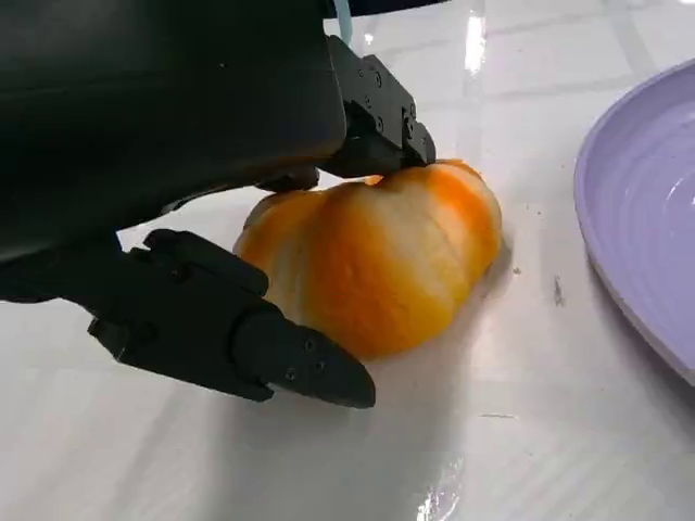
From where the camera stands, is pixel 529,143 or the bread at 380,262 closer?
the bread at 380,262

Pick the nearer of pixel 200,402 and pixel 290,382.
pixel 290,382

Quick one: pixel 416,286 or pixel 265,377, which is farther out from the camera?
pixel 416,286

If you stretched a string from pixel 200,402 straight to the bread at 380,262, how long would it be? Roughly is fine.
93 mm

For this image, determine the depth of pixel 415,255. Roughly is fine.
132 mm

